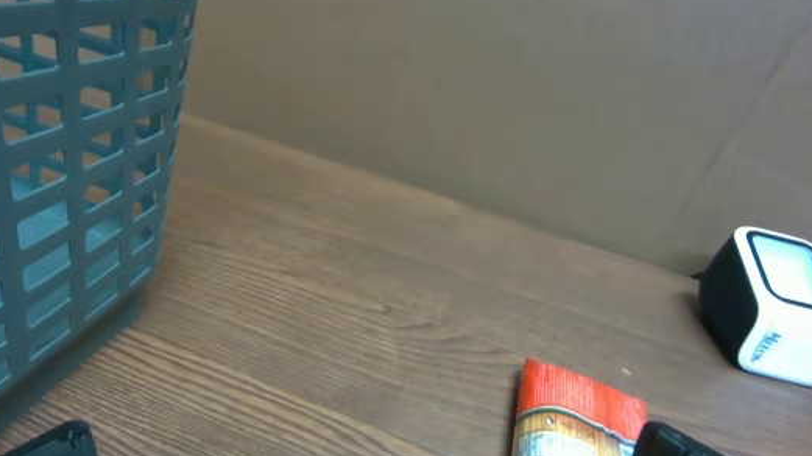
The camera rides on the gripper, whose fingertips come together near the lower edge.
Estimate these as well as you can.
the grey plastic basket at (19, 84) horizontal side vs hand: Left.
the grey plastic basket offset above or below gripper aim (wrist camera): Up: 5.5 centimeters.
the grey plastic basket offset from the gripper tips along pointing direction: 11.0 centimeters.
